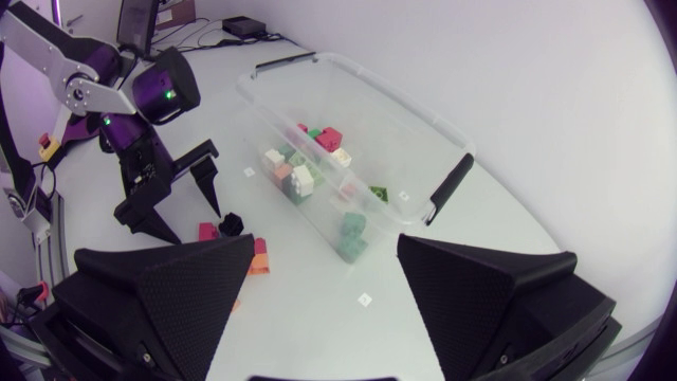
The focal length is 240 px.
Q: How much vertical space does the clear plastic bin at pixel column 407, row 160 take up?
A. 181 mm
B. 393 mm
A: A. 181 mm
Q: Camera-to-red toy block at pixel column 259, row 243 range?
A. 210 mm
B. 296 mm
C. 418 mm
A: B. 296 mm
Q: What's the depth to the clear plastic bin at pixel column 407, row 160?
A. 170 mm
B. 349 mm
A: B. 349 mm
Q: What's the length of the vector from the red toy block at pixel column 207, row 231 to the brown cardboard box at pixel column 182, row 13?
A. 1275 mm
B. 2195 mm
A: B. 2195 mm
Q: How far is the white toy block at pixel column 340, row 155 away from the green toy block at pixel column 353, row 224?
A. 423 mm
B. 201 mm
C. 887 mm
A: B. 201 mm
